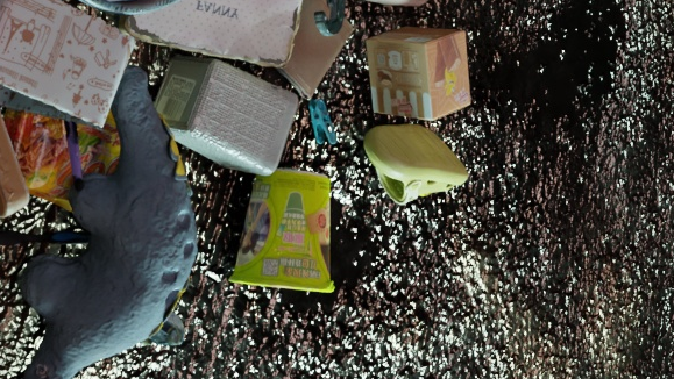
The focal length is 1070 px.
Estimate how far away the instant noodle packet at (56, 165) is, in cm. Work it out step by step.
Opposite edges: (11, 142), (120, 142)
Real span ≈ 9.9 cm
Span in pixels = 120 − 11 = 109 px
Distance = focal length × real span / span in pixels = 1070 × 9.9 / 109 = 97.2 cm
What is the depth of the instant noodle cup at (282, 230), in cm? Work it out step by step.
Opposite edges: (282, 168), (282, 288)
Real span ≈ 12.8 cm
Span in pixels = 288 − 168 = 120 px
Distance = focal length × real span / span in pixels = 1070 × 12.8 / 120 = 114.1 cm
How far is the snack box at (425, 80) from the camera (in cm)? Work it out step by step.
Opposite edges: (369, 74), (468, 74)
Real span ≈ 12.0 cm
Span in pixels = 468 − 369 = 99 px
Distance = focal length × real span / span in pixels = 1070 × 12.0 / 99 = 129.7 cm
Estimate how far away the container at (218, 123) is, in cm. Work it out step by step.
Opposite edges: (159, 86), (286, 141)
Real span ≈ 13.9 cm
Span in pixels = √((286 − 159)² + (141 − 86)²) = 138 px
Distance = focal length × real span / span in pixels = 1070 × 13.9 / 138 = 107.8 cm
